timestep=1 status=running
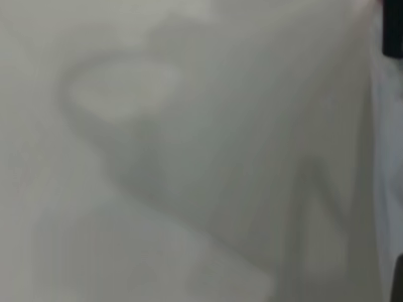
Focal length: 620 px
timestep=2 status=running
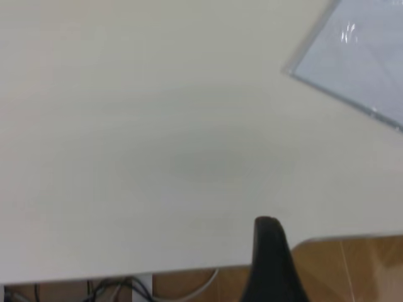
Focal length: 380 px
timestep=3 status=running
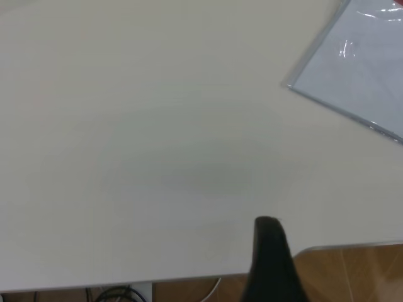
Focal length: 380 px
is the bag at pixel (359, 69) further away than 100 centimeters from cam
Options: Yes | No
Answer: No
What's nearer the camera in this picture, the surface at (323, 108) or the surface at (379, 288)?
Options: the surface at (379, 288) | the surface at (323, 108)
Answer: the surface at (323, 108)
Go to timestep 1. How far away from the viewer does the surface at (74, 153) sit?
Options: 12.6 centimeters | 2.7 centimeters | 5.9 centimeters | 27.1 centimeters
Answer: 27.1 centimeters
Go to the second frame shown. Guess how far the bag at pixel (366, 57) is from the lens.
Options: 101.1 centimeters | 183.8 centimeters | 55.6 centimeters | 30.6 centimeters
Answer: 55.6 centimeters
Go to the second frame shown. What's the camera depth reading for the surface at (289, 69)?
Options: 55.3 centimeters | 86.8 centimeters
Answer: 55.3 centimeters
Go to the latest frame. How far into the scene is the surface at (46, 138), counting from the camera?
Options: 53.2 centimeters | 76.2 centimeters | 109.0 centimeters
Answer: 53.2 centimeters
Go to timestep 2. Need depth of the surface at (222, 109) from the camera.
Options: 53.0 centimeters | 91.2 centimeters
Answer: 53.0 centimeters
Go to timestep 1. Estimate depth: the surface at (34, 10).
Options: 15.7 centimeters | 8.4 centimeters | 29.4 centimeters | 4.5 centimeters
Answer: 29.4 centimeters
